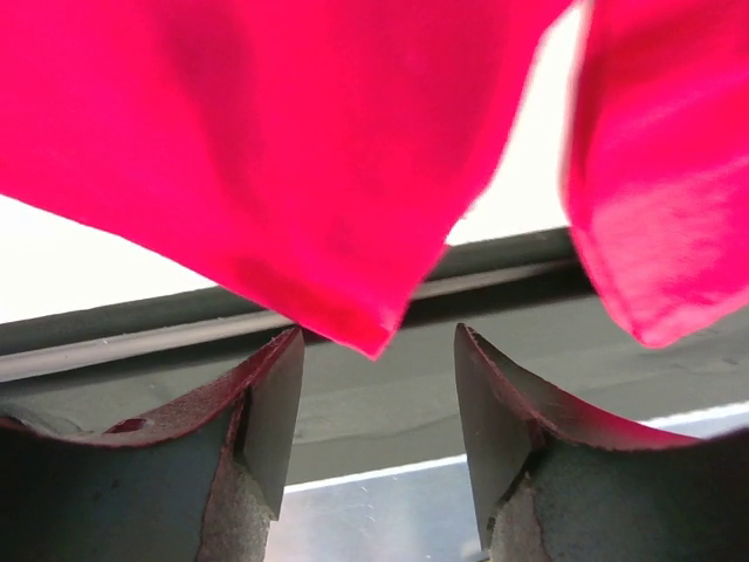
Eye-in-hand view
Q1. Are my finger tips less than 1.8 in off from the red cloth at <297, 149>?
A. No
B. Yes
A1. A

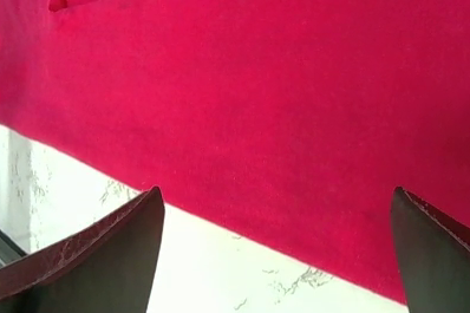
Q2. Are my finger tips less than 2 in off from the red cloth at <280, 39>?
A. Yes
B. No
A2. B

